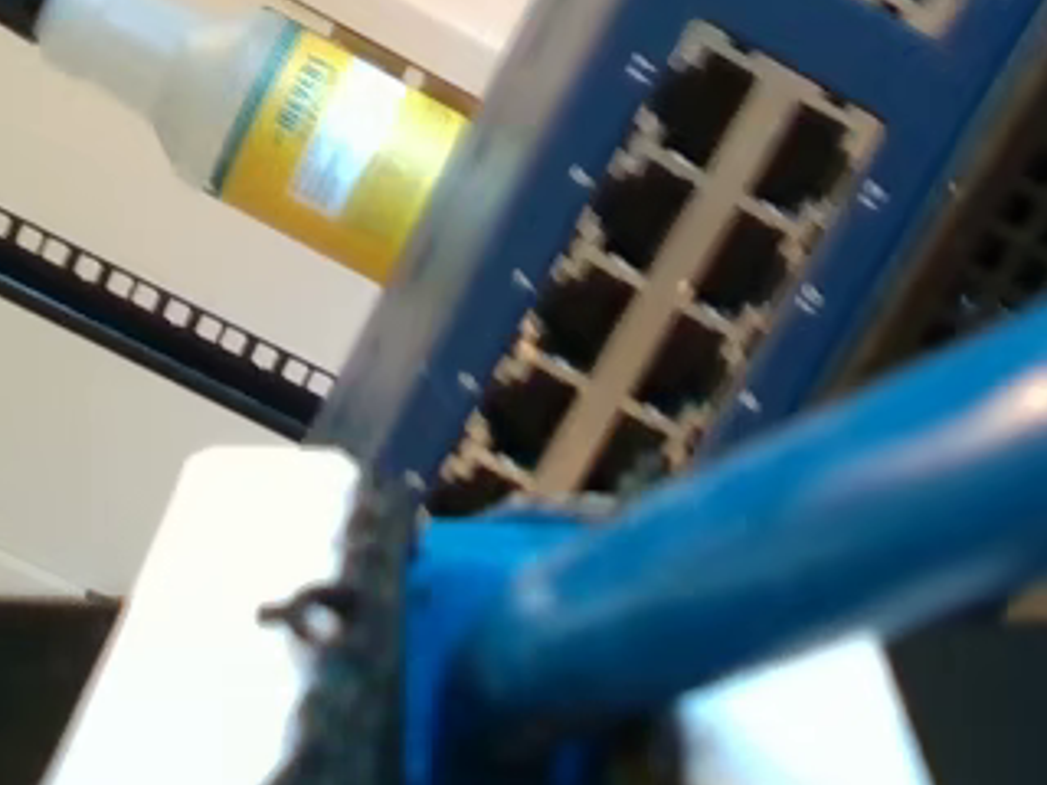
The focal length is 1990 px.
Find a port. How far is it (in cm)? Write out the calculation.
Pixel: (701, 99)
Opposite edges: (671, 146), (723, 55)
Size in the image = √((723 - 671)² + (146 - 55)²) = 105 px
True size ≈ 1.3 cm
Depth = focal length · true size / size in the image = 1990 · 1.3 / 105 = 24.6 cm
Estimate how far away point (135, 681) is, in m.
0.09
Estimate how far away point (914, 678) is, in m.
0.09
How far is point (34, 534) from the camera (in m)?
3.27
